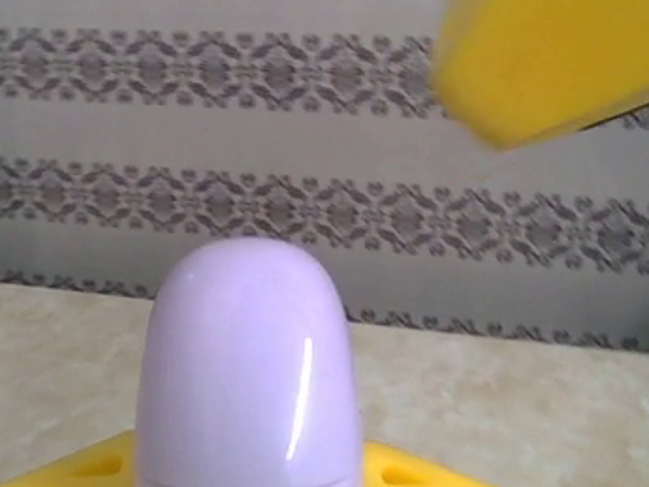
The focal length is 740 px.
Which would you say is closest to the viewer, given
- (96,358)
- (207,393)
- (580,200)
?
(207,393)

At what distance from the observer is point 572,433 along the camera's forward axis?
54.5 cm

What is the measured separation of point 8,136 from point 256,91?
0.266 meters

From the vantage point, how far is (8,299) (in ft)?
2.235

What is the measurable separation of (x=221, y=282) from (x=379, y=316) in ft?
2.215

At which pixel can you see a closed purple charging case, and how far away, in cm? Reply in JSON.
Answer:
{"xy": [245, 429], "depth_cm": 5.9}

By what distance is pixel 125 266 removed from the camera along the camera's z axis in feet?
2.490

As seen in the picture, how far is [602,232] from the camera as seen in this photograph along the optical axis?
665mm

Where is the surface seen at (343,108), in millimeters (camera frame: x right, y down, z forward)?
(16, -119, 651)

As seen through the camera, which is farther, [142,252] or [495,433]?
[142,252]

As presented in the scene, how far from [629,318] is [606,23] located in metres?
0.652

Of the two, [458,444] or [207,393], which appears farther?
[458,444]

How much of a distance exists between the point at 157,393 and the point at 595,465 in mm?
511

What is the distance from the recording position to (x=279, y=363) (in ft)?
0.204

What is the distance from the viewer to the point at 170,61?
655 mm

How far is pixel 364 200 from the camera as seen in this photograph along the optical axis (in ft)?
2.251

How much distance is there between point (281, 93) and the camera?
2.142 feet

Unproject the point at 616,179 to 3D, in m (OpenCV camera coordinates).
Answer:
(0.242, -0.054, 0.643)
